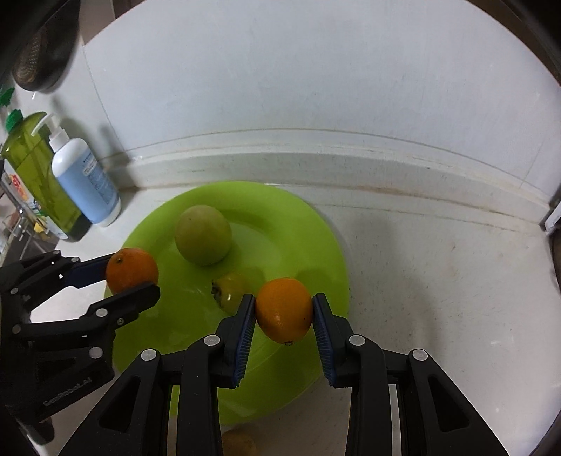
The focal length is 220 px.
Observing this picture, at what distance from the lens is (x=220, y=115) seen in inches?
7.58

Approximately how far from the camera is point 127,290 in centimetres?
10.6

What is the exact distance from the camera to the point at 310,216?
18.6 centimetres

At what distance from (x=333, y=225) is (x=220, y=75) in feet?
0.607

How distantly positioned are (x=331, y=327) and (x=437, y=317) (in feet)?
0.423

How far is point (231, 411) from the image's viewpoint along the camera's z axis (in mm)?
105

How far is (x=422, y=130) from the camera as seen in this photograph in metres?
0.168

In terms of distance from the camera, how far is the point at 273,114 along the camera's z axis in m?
0.188

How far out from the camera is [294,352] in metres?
0.129

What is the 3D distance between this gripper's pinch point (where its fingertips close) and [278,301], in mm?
24

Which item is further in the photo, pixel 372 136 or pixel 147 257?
pixel 372 136

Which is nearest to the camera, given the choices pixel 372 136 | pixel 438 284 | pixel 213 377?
pixel 213 377

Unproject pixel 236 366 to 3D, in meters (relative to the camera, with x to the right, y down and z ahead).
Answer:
(-0.017, 0.046, 0.070)

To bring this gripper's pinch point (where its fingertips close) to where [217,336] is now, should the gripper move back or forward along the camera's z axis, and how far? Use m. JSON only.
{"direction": "back", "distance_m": 0.050}

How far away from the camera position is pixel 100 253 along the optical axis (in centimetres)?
21.0

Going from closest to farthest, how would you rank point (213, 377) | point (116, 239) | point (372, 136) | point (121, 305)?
point (213, 377) → point (121, 305) → point (372, 136) → point (116, 239)

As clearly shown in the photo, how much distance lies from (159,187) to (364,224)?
27.2 cm

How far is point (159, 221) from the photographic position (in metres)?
0.203

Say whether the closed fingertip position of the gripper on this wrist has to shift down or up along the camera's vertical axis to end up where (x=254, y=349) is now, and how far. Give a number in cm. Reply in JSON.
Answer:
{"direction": "down", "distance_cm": 4.1}

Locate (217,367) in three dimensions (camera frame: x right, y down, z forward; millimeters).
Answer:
(-24, 46, 67)

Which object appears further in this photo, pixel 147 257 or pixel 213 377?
pixel 147 257

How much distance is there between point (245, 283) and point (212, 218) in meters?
0.057

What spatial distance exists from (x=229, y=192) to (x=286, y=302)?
0.148 meters

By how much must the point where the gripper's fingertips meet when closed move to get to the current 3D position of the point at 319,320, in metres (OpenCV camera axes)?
(0.016, 0.000, -0.034)

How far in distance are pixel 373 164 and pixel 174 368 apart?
0.761ft

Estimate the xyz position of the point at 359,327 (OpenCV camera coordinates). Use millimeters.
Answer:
(58, 66, 149)

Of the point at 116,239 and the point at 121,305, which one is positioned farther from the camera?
the point at 116,239
